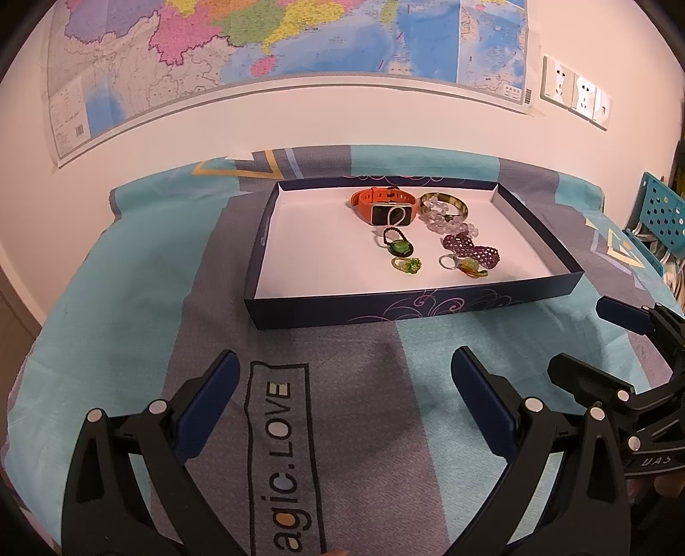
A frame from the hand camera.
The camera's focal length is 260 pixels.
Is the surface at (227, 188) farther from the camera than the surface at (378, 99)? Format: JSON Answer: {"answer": true}
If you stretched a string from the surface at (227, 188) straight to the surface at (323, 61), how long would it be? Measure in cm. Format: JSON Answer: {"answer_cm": 23.4}
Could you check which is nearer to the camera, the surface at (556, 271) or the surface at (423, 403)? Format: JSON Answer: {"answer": "surface at (423, 403)"}
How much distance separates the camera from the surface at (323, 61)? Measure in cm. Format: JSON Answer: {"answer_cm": 26.5}
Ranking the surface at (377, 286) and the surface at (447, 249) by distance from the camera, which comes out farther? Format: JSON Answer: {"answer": "surface at (447, 249)"}
